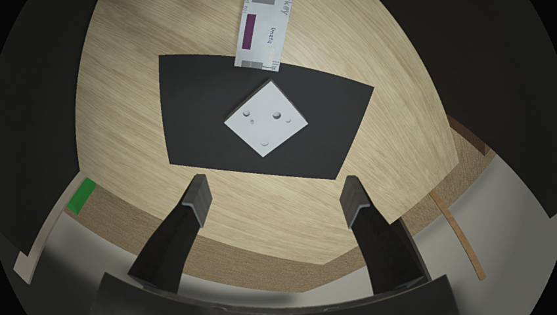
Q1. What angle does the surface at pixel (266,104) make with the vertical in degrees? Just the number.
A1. 90

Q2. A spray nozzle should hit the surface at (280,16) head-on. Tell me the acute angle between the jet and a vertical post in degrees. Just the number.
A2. 0

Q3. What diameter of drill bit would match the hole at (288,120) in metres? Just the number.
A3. 0.010

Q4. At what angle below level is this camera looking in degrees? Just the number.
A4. 53

